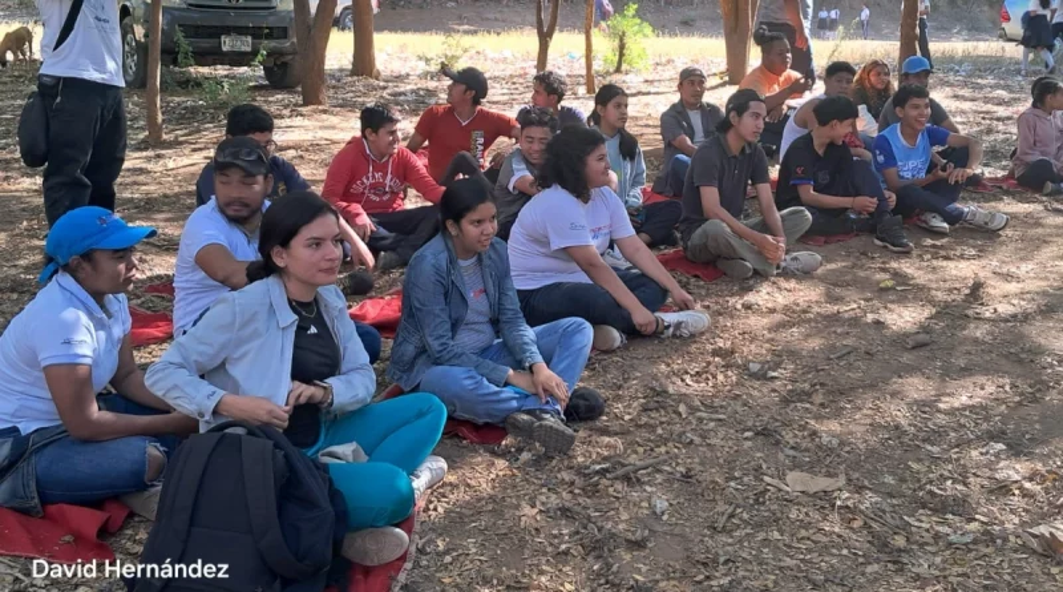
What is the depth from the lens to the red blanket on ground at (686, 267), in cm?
591.4
